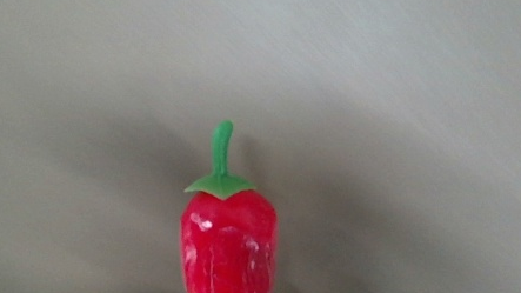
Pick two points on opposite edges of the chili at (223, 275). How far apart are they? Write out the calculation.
Real span ≈ 2.7 cm
Opposite edges: (182, 275), (273, 275)
Span in pixels = 273 − 182 = 91 px
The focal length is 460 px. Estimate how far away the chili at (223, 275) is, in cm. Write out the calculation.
Distance from the camera = focal length × real span / span in pixels = 460 × 2.7 / 91 = 13.6 cm
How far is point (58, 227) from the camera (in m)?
0.187
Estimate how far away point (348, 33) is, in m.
0.166
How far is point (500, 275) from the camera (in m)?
0.174
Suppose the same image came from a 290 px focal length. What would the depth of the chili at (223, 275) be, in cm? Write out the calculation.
Distance from the camera = focal length × real span / span in pixels = 290 × 2.7 / 91 = 8.6 cm
